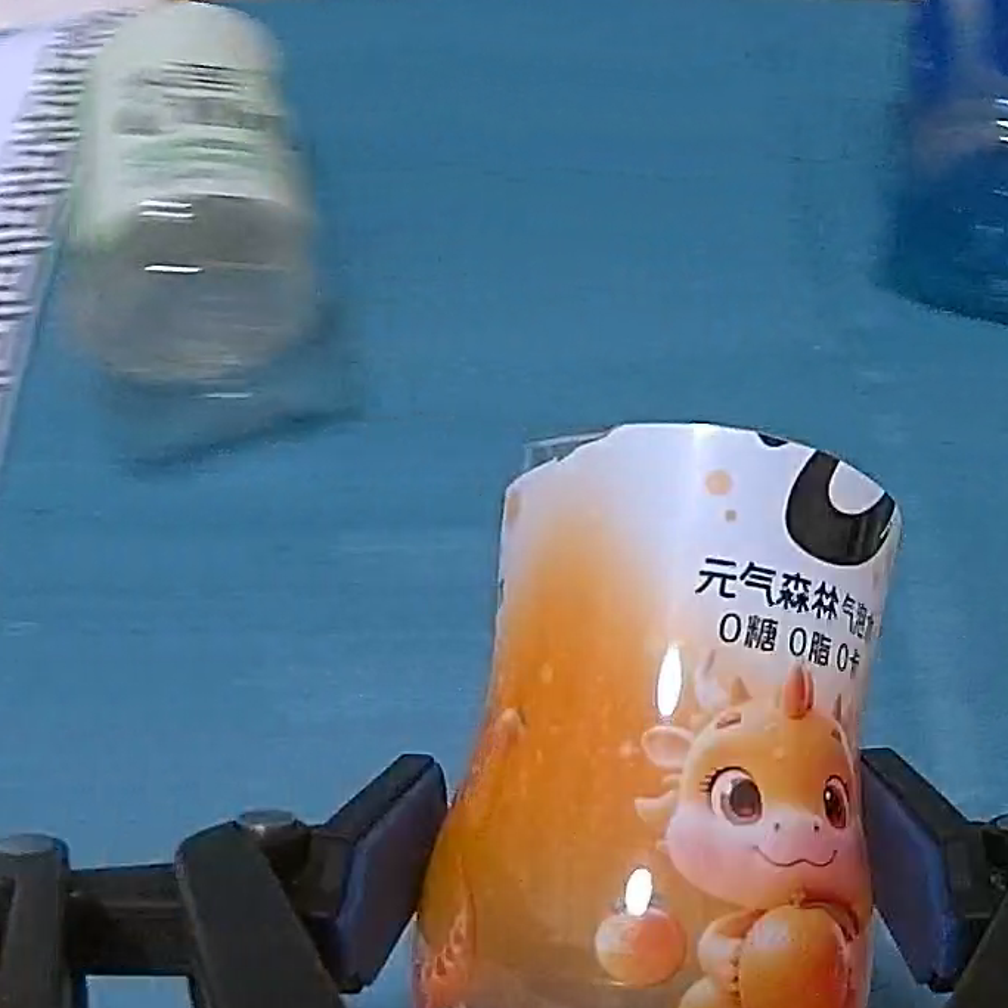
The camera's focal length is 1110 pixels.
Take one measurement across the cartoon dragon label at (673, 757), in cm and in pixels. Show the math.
True size ≈ 4.5 cm
Edges: (476, 746), (856, 769)
Size in the image = √((856 - 476)² + (769 - 746)²) = 381 px
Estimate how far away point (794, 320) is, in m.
0.287
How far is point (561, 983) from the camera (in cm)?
11.1
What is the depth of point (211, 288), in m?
0.234
